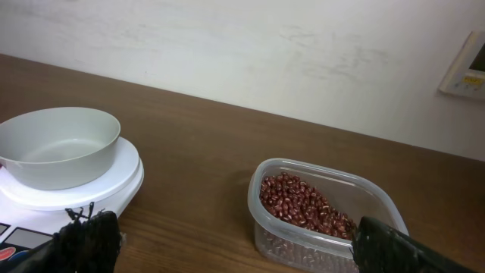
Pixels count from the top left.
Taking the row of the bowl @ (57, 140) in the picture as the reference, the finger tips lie below it.
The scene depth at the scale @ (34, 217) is 24 cm.
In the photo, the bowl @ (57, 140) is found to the left of the gripper.
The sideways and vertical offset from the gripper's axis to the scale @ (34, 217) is 21 cm to the left and 10 cm down.
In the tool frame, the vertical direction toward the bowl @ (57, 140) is down.
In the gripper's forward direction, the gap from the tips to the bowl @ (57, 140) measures 21 cm.
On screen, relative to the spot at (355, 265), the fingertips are higher.
